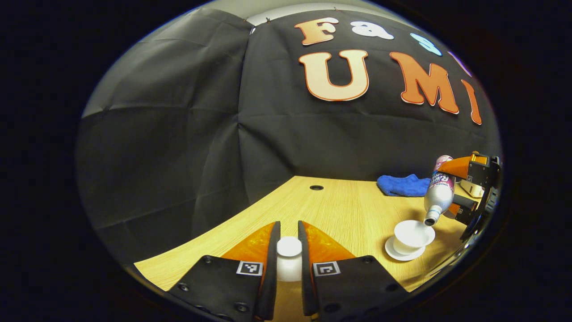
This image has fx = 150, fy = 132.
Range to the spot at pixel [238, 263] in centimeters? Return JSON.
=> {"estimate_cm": 6.2}
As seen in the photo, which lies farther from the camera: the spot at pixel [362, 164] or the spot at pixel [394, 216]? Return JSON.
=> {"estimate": "spot at pixel [362, 164]"}
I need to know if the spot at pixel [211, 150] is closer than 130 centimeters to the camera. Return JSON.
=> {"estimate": true}
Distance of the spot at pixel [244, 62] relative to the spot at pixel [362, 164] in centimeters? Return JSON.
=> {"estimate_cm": 86.1}
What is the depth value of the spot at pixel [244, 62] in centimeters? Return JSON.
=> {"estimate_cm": 57.2}
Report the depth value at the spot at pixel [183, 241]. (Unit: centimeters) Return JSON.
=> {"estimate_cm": 35.9}
